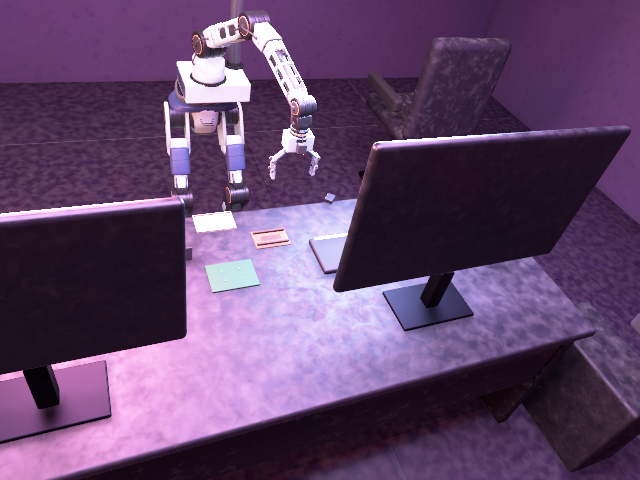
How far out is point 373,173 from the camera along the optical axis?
1.157m

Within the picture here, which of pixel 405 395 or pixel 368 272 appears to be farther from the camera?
pixel 405 395

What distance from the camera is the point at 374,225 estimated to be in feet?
4.221

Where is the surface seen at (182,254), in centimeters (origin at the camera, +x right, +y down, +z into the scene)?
(-28.5, 3.0, 104.8)

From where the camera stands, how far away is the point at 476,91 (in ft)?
9.457

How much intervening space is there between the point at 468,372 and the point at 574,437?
31.30 inches

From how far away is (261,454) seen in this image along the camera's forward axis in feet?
5.151

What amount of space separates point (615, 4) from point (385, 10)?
5.680ft

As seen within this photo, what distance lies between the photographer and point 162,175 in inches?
125.40

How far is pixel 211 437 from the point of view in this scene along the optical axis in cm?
129.5

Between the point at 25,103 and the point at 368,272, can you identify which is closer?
the point at 368,272

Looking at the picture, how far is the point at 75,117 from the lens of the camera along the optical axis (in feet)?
11.418

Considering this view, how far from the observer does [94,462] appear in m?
1.199

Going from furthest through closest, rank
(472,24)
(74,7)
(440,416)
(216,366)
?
(472,24), (74,7), (440,416), (216,366)

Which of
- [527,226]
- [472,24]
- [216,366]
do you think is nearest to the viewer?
[216,366]

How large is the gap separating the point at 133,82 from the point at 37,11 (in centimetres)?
76.9

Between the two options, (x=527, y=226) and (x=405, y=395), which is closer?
(x=527, y=226)

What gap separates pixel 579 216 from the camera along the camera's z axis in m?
3.649

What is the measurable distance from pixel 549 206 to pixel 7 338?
4.757 feet

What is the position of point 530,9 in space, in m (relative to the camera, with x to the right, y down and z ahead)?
(1.814, -1.986, 4.357)

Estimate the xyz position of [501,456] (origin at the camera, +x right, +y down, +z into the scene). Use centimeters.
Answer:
(78.6, 93.8, 219.1)

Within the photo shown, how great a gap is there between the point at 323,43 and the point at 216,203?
2.031 metres

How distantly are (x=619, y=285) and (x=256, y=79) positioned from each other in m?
3.158
